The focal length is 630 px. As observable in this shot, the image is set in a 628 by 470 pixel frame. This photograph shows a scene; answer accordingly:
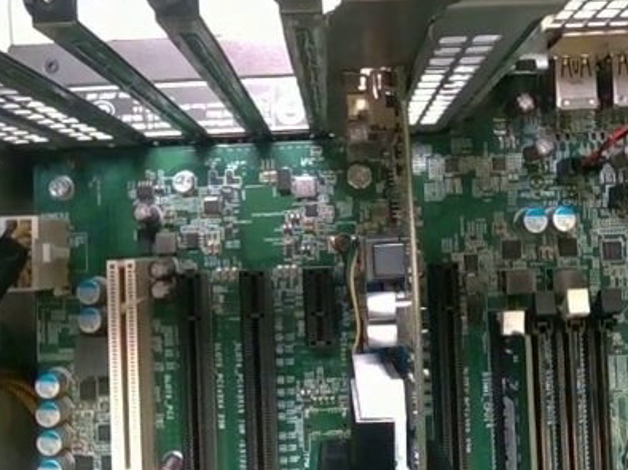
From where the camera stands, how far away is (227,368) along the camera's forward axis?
21.0 centimetres

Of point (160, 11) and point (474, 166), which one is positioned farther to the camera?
point (474, 166)

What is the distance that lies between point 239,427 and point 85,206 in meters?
0.090

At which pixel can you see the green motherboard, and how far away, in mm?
(622,250), 204 mm

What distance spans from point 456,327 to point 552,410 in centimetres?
4.1

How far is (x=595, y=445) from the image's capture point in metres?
0.202

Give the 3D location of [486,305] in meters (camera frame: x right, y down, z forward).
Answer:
(0.057, 0.023, 0.207)

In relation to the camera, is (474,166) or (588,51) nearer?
(588,51)

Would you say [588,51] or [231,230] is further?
[231,230]

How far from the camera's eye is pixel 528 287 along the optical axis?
0.666ft

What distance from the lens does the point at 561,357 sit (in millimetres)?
203

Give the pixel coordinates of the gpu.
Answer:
[375, 314]

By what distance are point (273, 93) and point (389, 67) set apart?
8.0 centimetres

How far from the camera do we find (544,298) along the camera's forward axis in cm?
19.0

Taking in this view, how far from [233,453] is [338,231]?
0.081m

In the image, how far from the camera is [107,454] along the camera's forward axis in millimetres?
209

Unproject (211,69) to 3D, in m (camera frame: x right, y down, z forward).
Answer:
(-0.022, -0.035, 0.134)

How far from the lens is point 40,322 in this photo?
0.212 m

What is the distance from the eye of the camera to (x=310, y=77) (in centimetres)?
14.2
